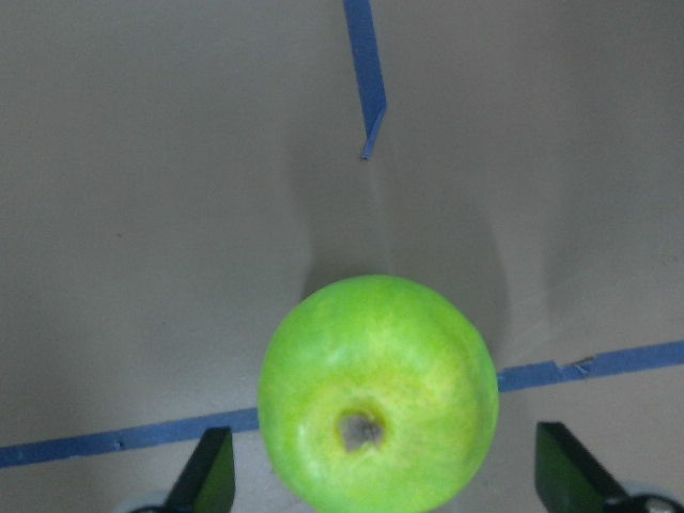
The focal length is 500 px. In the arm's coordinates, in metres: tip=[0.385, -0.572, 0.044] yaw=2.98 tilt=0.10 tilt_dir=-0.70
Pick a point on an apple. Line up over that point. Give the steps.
Apple: at (378, 390)
Spot straight below the gripper: (380, 435)
Gap right in the image ≈ 0.000 m
Gap up in the image ≈ 0.020 m
Image right, in the arm's axes = (cos(yaw), sin(yaw)) = (cos(2.98), sin(2.98)) = (-0.987, 0.161)
Image up, in the arm's axes = (-sin(yaw), cos(yaw)) = (-0.161, -0.987)
Move = gap right × image right + gap up × image up = 0.000 × (-0.987, 0.161) + 0.020 × (-0.161, -0.987) = (-0.003, -0.020) m
Target = tip + move = (0.385, -0.572) + (-0.003, -0.020) = (0.382, -0.592) m
Length of the move = √((-0.003)² + (-0.020)²) = 0.02022 m
Lined up before the move (within 0.02 m)? 0.02022 ≥ 0.02, so no
